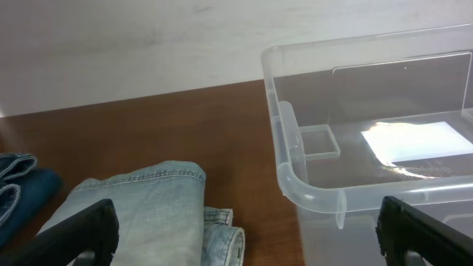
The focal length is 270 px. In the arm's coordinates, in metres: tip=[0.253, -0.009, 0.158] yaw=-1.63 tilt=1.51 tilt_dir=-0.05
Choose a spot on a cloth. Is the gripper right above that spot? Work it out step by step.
Cloth: at (174, 233)
Spot straight below the gripper: below the image
Offset right in the image ≈ -0.084 m
Offset up in the image ≈ 0.093 m
Image right, in the arm's axes = (cos(yaw), sin(yaw)) = (cos(-1.63), sin(-1.63)) = (-0.059, -0.998)
Image up, in the arm's axes = (-sin(yaw), cos(yaw)) = (0.998, -0.059)
Move = offset right × image right + offset up × image up = -0.084 × (-0.059, -0.998) + 0.093 × (0.998, -0.059) = (0.098, 0.078) m
Target = tip + move = (0.253, -0.009) + (0.098, 0.078) = (0.351, 0.069) m
Length of the move = √(0.098² + 0.078²) = 0.125 m
Lined up (within 0.02 m)? 0.125 ≥ 0.02, so no
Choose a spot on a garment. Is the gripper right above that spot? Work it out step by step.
Garment: at (19, 188)
Spot straight below the gripper: below the image
Offset right in the image ≈ -0.275 m
Offset up in the image ≈ 0.153 m
Image right, in the arm's axes = (cos(yaw), sin(yaw)) = (cos(-1.63), sin(-1.63)) = (-0.059, -0.998)
Image up, in the arm's axes = (-sin(yaw), cos(yaw)) = (0.998, -0.059)
Move = offset right × image right + offset up × image up = -0.275 × (-0.059, -0.998) + 0.153 × (0.998, -0.059) = (0.169, 0.265) m
Target = tip + move = (0.253, -0.009) + (0.169, 0.265) = (0.422, 0.256) m
Length of the move = √(0.169² + 0.265²) = 0.314 m
Lined up (within 0.02 m)? 0.314 ≥ 0.02, so no
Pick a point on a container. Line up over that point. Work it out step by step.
Container: at (392, 103)
Spot straight below the gripper: below the image
Offset right in the image ≈ 0.195 m
Offset up in the image ≈ 0.288 m
Image right, in the arm's axes = (cos(yaw), sin(yaw)) = (cos(-1.63), sin(-1.63)) = (-0.059, -0.998)
Image up, in the arm's axes = (-sin(yaw), cos(yaw)) = (0.998, -0.059)
Move = offset right × image right + offset up × image up = 0.195 × (-0.059, -0.998) + 0.288 × (0.998, -0.059) = (0.276, -0.212) m
Target = tip + move = (0.253, -0.009) + (0.276, -0.212) = (0.529, -0.221) m
Length of the move = √(0.276² + (-0.212)²) = 0.348 m
Lined up before the move (within 0.02 m)? 0.348 ≥ 0.02, so no
